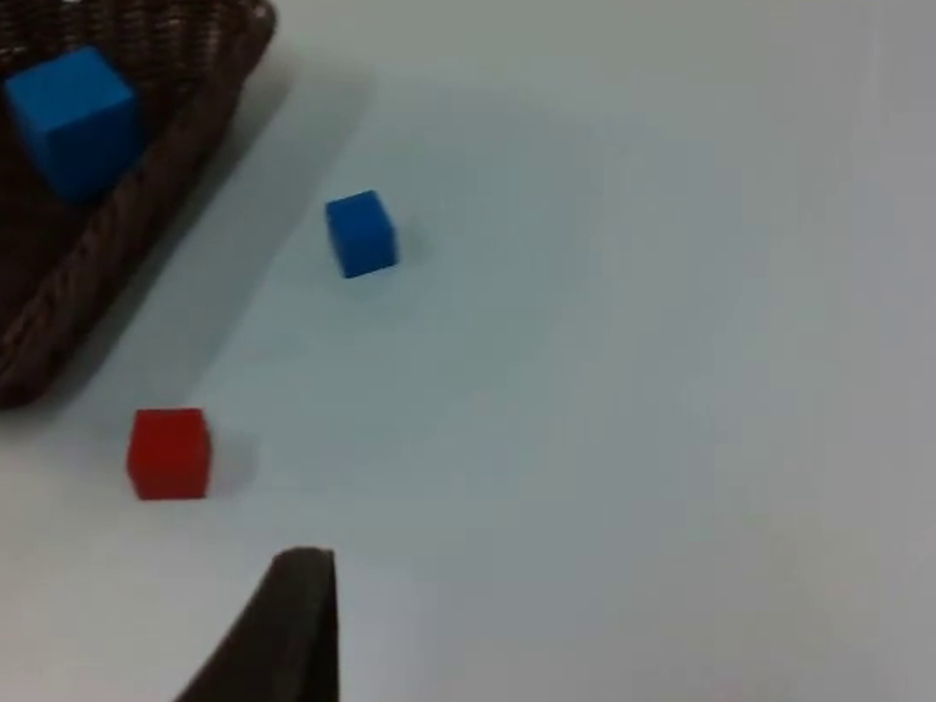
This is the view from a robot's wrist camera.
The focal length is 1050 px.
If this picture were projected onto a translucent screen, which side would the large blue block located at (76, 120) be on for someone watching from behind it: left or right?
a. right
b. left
a
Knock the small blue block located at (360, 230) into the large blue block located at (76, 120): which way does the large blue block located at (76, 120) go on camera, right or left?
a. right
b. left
b
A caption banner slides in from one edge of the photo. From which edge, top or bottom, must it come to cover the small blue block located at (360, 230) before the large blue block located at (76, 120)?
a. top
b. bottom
b
